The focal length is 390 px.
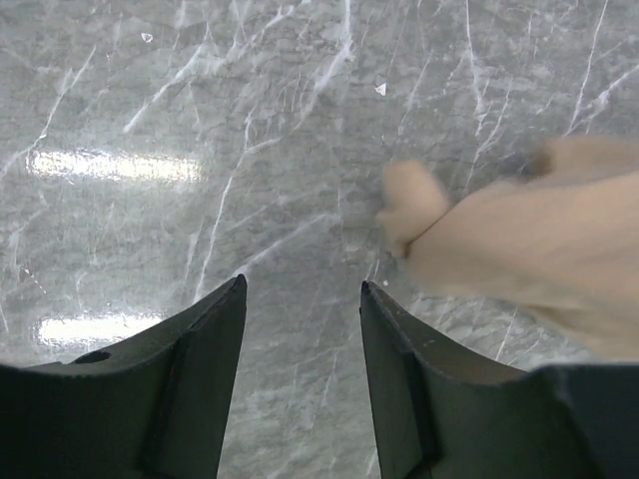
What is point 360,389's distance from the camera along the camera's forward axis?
336mm

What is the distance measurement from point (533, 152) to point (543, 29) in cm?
11.0

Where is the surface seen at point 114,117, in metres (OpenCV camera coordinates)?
(-0.140, -0.086, 0.267)

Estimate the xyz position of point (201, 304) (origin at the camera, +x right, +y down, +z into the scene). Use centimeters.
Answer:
(-3.4, 1.8, 11.4)

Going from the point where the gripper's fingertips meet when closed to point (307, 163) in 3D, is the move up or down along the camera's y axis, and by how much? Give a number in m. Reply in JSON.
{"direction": "up", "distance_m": 0.079}

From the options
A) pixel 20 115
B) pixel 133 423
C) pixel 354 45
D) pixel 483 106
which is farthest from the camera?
pixel 483 106

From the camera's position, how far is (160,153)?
0.908 ft

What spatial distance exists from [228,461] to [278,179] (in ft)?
0.75

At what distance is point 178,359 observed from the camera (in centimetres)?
8.1

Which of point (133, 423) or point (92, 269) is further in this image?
point (92, 269)

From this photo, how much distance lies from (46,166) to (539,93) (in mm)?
407

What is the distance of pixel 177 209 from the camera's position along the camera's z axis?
11.16 inches

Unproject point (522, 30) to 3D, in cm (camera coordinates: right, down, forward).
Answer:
(18.3, -18.9, 34.6)

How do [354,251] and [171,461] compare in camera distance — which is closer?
[171,461]

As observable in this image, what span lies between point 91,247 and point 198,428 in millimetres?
224

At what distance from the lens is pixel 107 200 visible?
0.888ft

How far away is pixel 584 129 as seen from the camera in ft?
1.23

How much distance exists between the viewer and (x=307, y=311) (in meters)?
0.32

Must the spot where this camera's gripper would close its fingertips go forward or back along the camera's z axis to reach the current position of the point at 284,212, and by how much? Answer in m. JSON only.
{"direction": "forward", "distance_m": 0.155}

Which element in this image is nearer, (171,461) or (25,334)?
(171,461)

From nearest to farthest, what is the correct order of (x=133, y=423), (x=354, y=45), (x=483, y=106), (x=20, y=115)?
(x=133, y=423)
(x=20, y=115)
(x=354, y=45)
(x=483, y=106)

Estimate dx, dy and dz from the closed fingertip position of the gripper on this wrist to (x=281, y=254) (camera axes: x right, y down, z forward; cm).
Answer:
(-2.3, -0.8, 15.7)

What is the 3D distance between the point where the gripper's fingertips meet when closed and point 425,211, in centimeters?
15.6

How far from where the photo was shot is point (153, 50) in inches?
10.61

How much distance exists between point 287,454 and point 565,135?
0.39 m

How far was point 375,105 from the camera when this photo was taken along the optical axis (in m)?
0.32

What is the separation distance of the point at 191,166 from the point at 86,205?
7.6 centimetres
